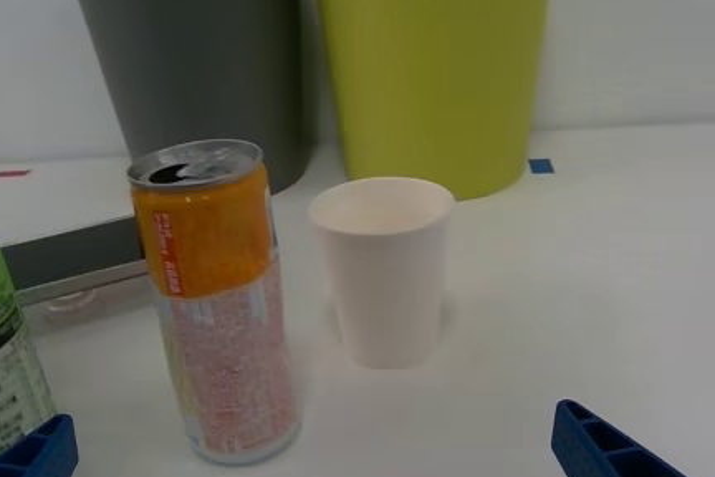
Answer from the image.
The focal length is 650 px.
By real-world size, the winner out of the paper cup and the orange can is the orange can.
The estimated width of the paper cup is 5.7 cm.
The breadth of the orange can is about 4.9 cm.
